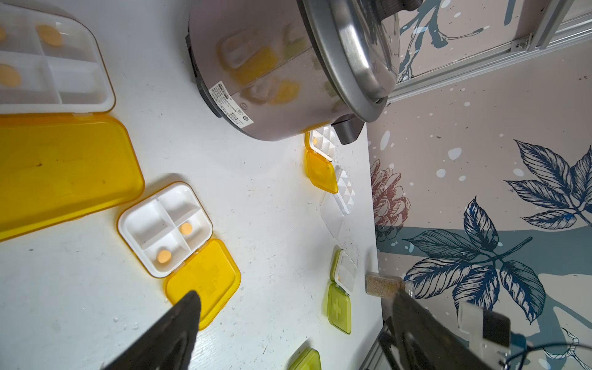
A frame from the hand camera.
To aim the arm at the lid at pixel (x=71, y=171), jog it 17 cm to the left and 2 cm up.
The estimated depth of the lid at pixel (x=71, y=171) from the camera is 16 cm.
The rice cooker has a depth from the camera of 16 cm.
